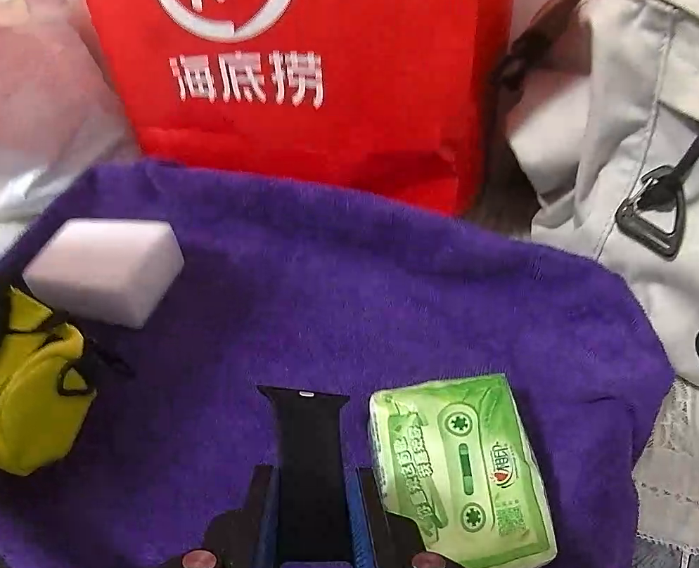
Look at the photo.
Given 6cm, is the tissue pack @ x=459, y=474 nearer the camera than that?
Answer: no
please estimate depth for the spot at x=652, y=465
[cm] No need to be exact. Number only.
Answer: 15
Assess if the spot at x=458, y=160 is at a larger distance from the camera than the spot at x=20, y=523.
Answer: yes
Does the spot at x=114, y=120 fall at a range of less than 15cm from the camera?
Answer: no
Looking at this photo, what's the depth of the spot at x=114, y=188, in cm? No need to be exact. Number only.
Answer: 24
